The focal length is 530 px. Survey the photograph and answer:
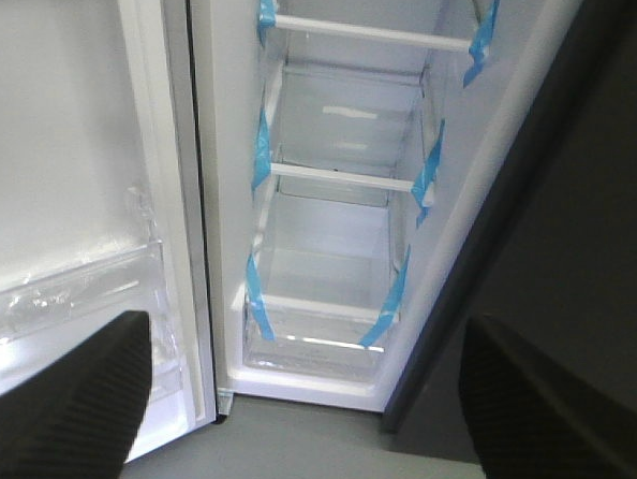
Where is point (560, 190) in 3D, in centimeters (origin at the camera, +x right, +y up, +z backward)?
(26.7, 5.4, -59.2)

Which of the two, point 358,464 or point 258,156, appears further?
point 358,464

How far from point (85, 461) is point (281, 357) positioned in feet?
3.59

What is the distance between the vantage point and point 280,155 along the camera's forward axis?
1.24 meters

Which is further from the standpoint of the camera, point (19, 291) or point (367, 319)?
point (367, 319)

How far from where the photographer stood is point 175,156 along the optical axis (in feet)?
1.84

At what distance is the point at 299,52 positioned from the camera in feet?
3.52

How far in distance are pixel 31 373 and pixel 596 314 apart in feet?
2.56

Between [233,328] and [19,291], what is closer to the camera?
[19,291]

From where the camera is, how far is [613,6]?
463mm

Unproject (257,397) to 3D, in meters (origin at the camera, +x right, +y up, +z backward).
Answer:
(-0.142, -0.370, -1.262)

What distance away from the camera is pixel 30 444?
0.07 meters

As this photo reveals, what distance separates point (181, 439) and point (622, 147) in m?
1.03

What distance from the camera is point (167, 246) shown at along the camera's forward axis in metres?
0.63

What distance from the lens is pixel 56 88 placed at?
0.47 meters

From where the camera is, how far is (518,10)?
59.4cm

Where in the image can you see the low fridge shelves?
(334, 183)

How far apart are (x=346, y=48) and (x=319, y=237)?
485mm
